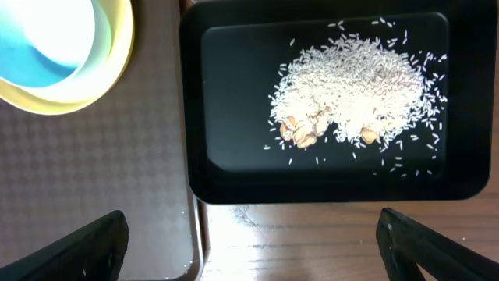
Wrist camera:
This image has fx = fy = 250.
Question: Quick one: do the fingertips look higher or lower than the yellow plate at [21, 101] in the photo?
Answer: In the photo, the fingertips appear lower than the yellow plate at [21, 101].

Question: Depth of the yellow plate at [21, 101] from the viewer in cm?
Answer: Around 27.0cm.

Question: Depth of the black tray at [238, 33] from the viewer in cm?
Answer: Around 26.2cm.

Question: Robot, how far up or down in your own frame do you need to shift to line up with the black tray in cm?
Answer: Move 6.2cm up.

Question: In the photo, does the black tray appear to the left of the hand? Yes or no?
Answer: yes

